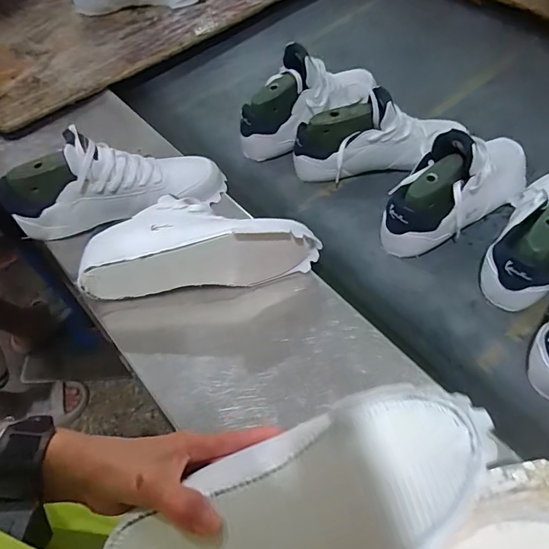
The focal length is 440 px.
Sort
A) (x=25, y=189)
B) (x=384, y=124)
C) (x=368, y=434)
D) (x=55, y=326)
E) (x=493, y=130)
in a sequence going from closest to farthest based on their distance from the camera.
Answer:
(x=368, y=434)
(x=25, y=189)
(x=384, y=124)
(x=493, y=130)
(x=55, y=326)

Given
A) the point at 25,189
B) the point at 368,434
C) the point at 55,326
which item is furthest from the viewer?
the point at 55,326

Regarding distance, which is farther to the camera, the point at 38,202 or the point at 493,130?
the point at 493,130

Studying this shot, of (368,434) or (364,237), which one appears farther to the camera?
(364,237)

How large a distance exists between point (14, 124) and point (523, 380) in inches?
32.90

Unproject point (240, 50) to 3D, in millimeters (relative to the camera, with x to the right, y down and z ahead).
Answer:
(-69, -459, 895)

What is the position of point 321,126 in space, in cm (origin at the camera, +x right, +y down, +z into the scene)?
(6.7, -21.2, 62.6)

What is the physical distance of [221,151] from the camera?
73.1 centimetres

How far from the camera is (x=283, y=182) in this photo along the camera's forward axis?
0.707 metres

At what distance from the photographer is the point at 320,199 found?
2.232ft

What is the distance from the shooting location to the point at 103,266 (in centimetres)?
48.8

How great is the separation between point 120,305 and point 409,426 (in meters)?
0.386

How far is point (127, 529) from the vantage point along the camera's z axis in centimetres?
30.8

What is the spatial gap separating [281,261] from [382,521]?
303mm

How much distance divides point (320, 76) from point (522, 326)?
45.7cm

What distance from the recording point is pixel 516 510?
1.179 ft

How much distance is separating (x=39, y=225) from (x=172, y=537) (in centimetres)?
43.8

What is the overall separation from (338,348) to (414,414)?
7.52 inches

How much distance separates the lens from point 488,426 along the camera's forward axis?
0.989ft

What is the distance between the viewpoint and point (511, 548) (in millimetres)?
360

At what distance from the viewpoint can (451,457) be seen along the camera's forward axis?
0.981ft

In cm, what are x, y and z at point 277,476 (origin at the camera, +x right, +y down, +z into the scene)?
(0.2, 14.0, 30.4)

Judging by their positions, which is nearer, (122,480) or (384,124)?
(122,480)
